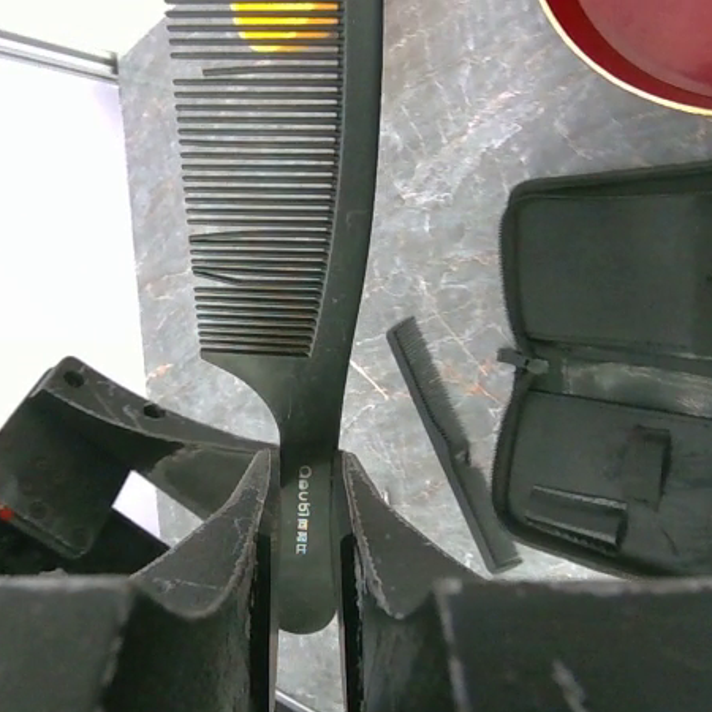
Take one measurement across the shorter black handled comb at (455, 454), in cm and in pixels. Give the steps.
Actual size ≈ 18.3 cm
Edges: (398, 324), (506, 569)
Size in pixels = sqrt((506 - 398)^2 + (569 - 324)^2) = 268 px
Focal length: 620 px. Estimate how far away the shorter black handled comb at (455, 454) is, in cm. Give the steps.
Distance = focal length * actual size / size in pixels = 620 * 18.3 / 268 = 42.3 cm
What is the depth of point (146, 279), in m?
0.74
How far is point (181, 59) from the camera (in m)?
0.11
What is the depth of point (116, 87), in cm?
82.5
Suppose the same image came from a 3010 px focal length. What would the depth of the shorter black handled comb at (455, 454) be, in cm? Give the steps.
Distance = focal length * actual size / size in pixels = 3010 * 18.3 / 268 = 205.5 cm
